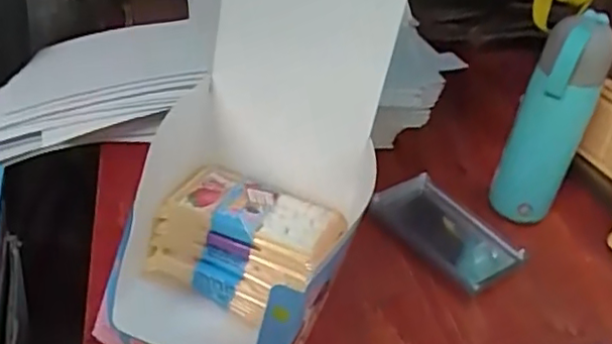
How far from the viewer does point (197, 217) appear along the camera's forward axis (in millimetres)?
518

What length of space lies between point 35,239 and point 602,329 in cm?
91.3

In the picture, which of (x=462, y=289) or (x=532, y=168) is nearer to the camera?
(x=462, y=289)

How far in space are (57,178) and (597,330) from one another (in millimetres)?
771

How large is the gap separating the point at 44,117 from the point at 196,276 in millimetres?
276

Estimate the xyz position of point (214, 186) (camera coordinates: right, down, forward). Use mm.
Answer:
(-77, 12, 552)

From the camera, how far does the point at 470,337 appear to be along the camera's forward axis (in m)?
0.56

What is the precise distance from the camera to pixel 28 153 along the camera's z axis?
70.4 centimetres

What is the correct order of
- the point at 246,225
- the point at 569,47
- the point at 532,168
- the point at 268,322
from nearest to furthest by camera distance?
the point at 268,322, the point at 246,225, the point at 569,47, the point at 532,168

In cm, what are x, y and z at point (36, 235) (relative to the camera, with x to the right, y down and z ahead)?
(-46.3, 10.9, 113.2)

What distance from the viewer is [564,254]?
669 mm

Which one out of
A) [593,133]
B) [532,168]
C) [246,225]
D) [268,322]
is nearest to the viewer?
[268,322]

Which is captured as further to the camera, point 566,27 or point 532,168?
point 532,168

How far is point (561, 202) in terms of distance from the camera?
0.74m

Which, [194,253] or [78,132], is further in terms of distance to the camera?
[78,132]

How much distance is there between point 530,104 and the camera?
2.067ft

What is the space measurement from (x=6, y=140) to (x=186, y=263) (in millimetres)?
286

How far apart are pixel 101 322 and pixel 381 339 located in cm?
21.7

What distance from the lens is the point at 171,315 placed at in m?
0.53

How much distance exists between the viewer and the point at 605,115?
2.401 feet

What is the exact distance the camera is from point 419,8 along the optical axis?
1010mm

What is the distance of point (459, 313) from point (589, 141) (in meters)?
0.31

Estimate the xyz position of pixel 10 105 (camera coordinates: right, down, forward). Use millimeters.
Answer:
(-325, -73, 720)
